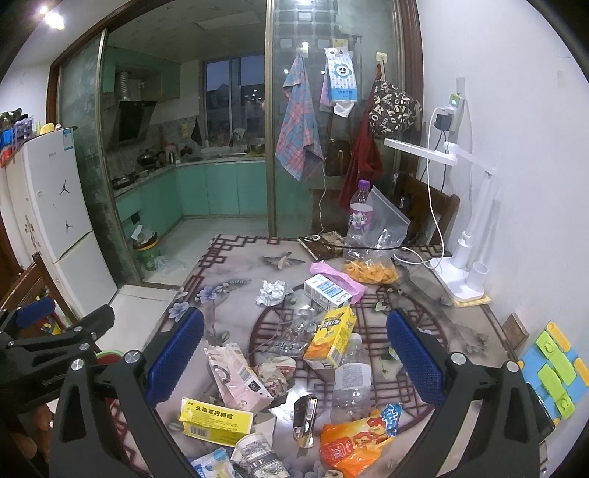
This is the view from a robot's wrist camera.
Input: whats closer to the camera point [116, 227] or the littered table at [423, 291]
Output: The littered table at [423, 291].
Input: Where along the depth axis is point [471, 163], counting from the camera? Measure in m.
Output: 0.566 m.
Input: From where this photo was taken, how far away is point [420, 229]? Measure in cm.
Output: 91.1 cm.
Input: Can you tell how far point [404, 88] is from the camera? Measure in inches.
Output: 33.5 in.
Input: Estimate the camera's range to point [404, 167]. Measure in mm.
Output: 1037 mm.
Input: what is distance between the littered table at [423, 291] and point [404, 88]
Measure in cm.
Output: 100.6 cm.
